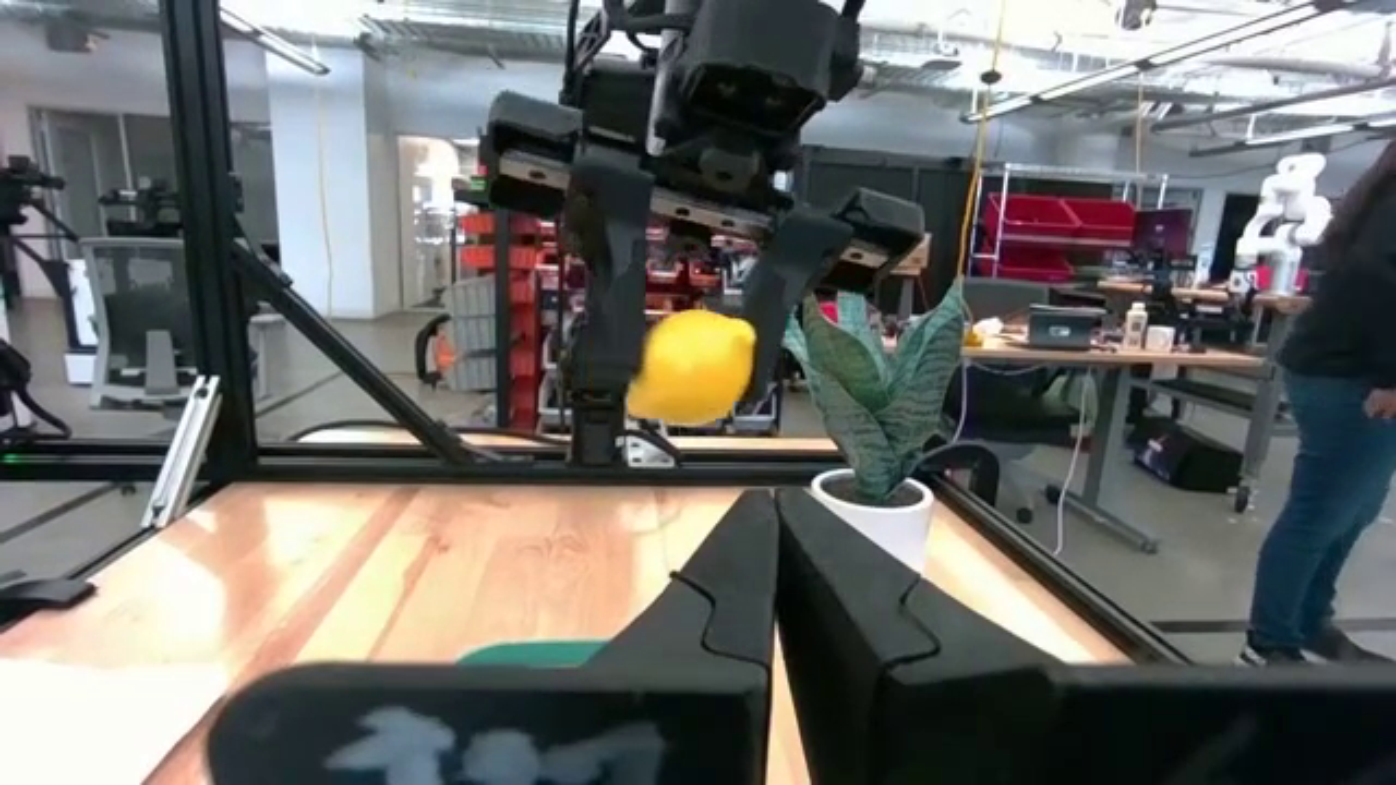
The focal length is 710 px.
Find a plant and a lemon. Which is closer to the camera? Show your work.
Plant: pixel (880, 393), depth ≈ 49.4 cm
Lemon: pixel (701, 345), depth ≈ 25.8 cm
Depths: 25.8 < 49.4
Closer to the camera: lemon
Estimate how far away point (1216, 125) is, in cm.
494.4
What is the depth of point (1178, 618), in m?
2.174
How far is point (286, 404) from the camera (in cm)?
345.3
